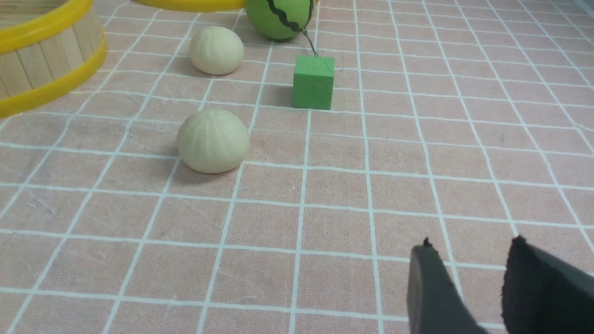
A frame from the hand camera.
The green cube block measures 36 mm across.
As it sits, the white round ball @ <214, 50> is 37 mm tall.
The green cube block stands 35 mm high.
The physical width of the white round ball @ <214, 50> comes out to 54 mm.
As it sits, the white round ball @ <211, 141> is 40 mm tall.
